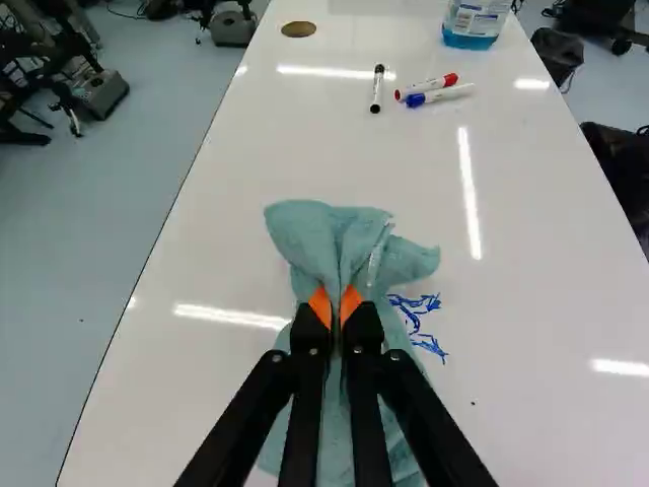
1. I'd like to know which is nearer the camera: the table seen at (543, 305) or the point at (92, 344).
The table seen at (543, 305).
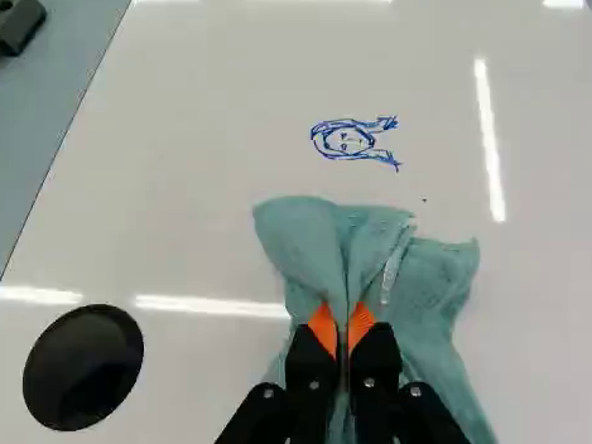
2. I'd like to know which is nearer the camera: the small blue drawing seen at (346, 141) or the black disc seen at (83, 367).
The black disc.
